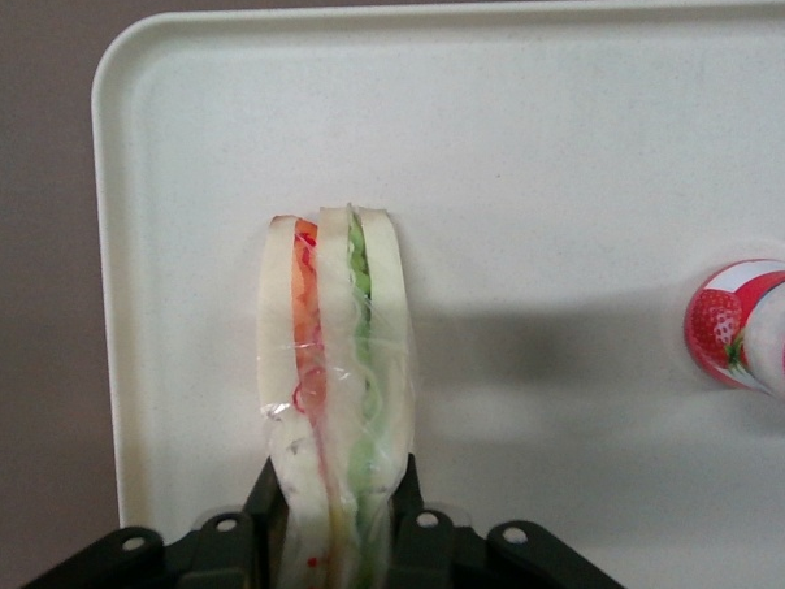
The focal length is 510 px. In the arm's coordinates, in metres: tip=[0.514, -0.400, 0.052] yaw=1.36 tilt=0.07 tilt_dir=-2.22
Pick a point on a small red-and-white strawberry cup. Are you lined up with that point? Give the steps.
Small red-and-white strawberry cup: at (736, 324)
Where the gripper would land: (335, 456)
Error right in the picture ≈ 0.134 m
Error up in the picture ≈ 0.040 m
Picture right, in the arm's axes = (cos(yaw), sin(yaw)) = (cos(1.36), sin(1.36)) = (0.209, 0.978)
Picture up, in the arm's axes = (-sin(yaw), cos(yaw)) = (-0.978, 0.209)
Move = error right × picture right + error up × picture up = 0.134 × (0.209, 0.978) + 0.040 × (-0.978, 0.209) = (-0.011, 0.139) m
Target = tip + move = (0.514, -0.400) + (-0.011, 0.139) = (0.503, -0.261) m
Distance to move = √((-0.011)² + 0.139²) = 0.139 m
Lined up (within 0.02 m)? 0.139 ≥ 0.02, so no
